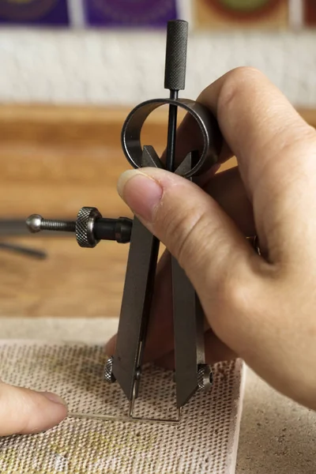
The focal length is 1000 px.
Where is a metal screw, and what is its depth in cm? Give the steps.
Location: (49, 224)
Edges: (26, 222), (75, 227)
Size in pixels = sqrt((75 - 26)^2 + (227 - 222)^2) = 49 px
Physical size: about 1.6 cm
Depth = focal length * physical size / size in pixels = 1000 * 1.6 / 49 = 32.7 cm
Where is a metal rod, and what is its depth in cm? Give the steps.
Location: (171, 133)
Edges: (170, 171), (174, 90)
Size in pixels = sqrt((174 - 170)^2 + (171 - 90)^2) = 81 px
Physical size: about 2.5 cm
Depth = focal length * physical size / size in pixels = 1000 * 2.5 / 81 = 30.9 cm
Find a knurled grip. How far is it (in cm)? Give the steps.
Location: (176, 54)
Edges: (174, 89), (178, 20)
Size in pixels = sqrt((178 - 174)^2 + (89 - 20)^2) = 69 px
Physical size: about 2.1 cm
Depth = focal length * physical size / size in pixels = 1000 * 2.1 / 69 = 30.4 cm
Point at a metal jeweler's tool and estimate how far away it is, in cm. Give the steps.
Location: (148, 242)
Edges: (138, 419), (170, 24)
Size in pixels = sqrt((170 - 138)^2 + (419 - 24)^2) = 396 px
Physical size: about 12.4 cm
Depth = focal length * physical size / size in pixels = 1000 * 12.4 / 396 = 31.3 cm
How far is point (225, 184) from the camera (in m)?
0.327
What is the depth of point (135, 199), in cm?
29.7
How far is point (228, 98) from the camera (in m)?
0.299
